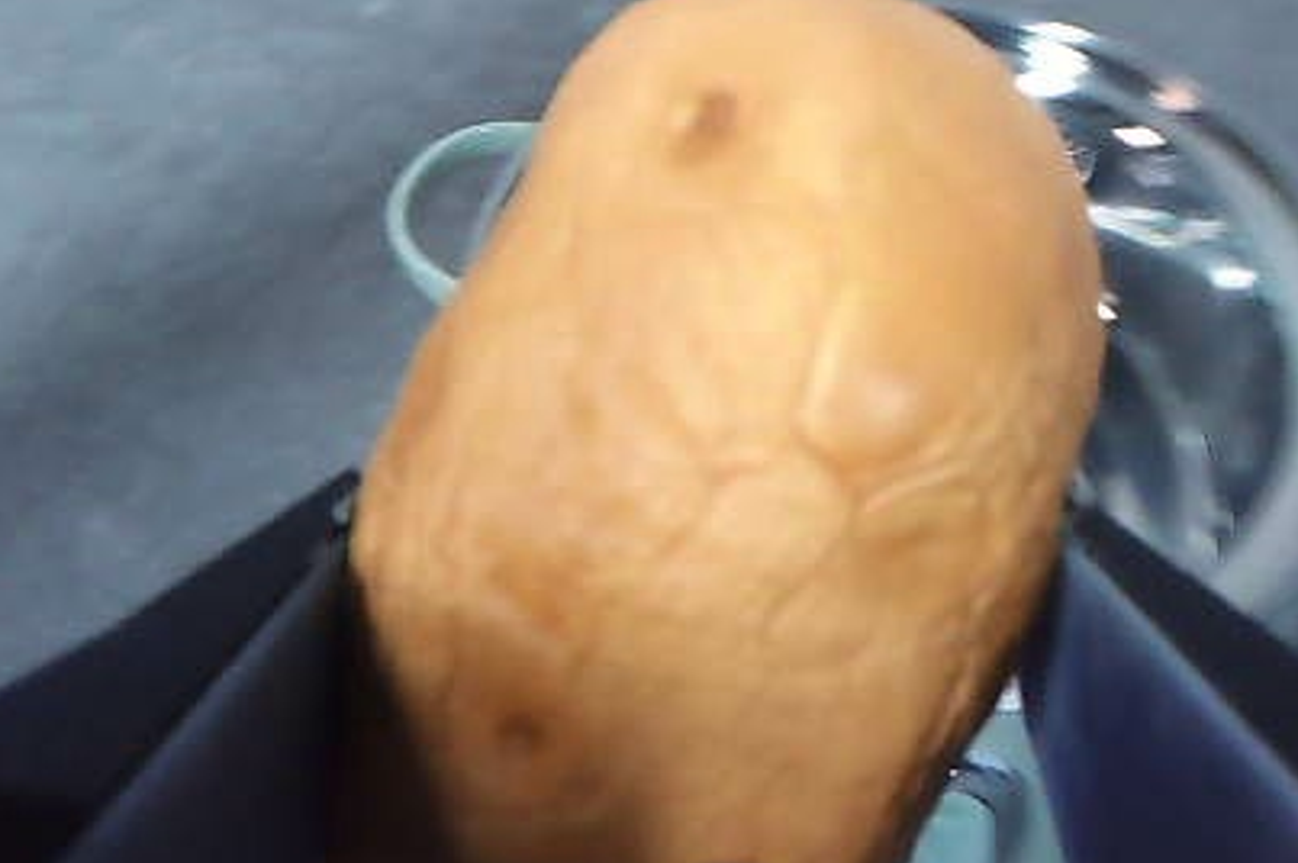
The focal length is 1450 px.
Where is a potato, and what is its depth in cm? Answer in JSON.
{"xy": [703, 552], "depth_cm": 8.9}
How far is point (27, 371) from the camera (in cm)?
53.8
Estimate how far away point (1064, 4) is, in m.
0.674
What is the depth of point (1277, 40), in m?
0.651
